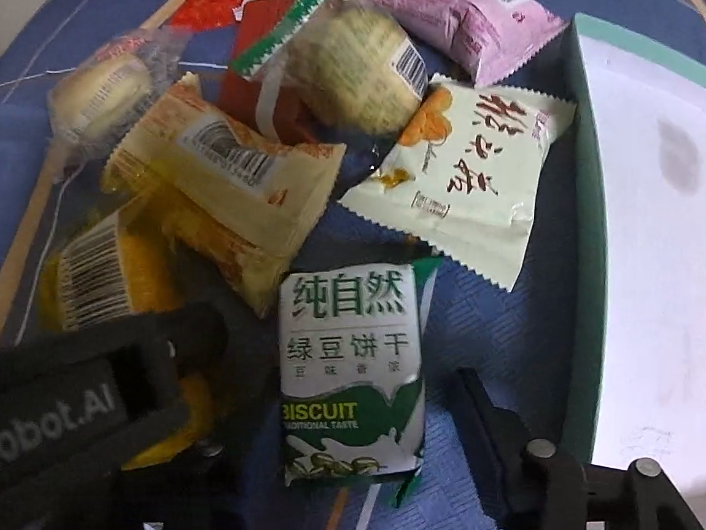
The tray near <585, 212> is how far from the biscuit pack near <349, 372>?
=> Around 0.100 m, point to point.
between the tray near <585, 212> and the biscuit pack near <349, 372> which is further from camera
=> It's the tray.
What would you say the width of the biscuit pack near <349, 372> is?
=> I'd say 0.039 m.
